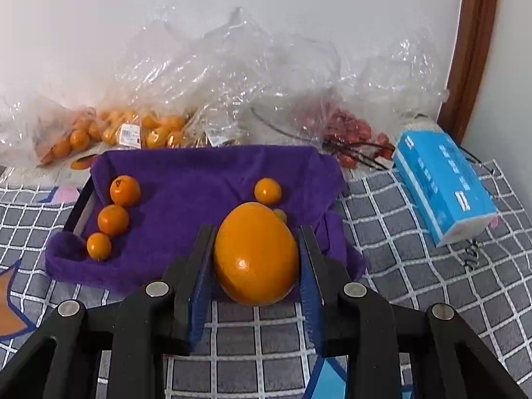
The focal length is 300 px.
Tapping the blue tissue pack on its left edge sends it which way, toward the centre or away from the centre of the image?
Away from the centre
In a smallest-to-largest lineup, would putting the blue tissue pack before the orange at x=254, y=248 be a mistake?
Yes
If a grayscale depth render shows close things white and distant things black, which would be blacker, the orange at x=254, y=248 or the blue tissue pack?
The blue tissue pack
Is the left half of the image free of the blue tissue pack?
Yes
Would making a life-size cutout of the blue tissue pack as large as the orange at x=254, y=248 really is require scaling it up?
No
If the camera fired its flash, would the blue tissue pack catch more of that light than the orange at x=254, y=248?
No
